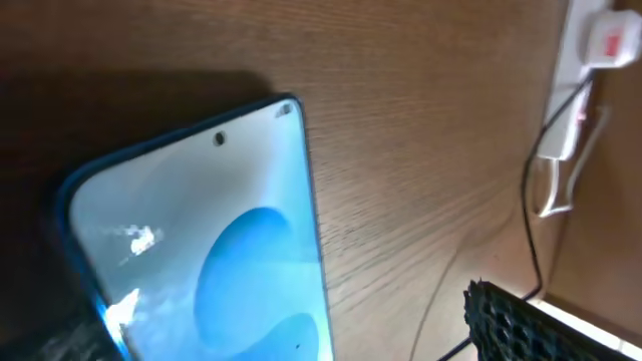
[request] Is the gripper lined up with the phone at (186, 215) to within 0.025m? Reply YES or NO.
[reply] NO
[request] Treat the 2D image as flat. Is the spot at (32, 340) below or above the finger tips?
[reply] below
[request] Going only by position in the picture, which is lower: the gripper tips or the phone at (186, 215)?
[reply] the gripper tips
